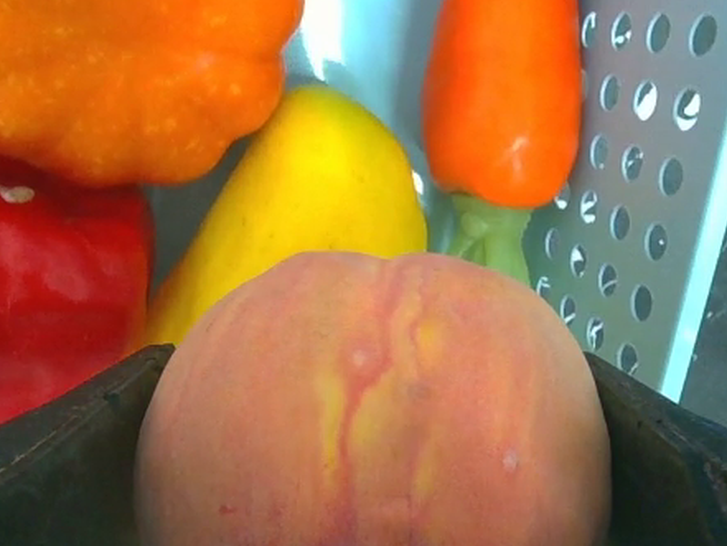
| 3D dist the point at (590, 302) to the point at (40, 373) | 0.132 meters |
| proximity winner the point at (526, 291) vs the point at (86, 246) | the point at (526, 291) |
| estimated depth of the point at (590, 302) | 0.183 meters |
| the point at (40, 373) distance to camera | 0.151 meters |
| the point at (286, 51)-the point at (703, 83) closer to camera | the point at (703, 83) |
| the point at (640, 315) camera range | 0.165 meters |
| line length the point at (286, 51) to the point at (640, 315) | 0.115 meters |
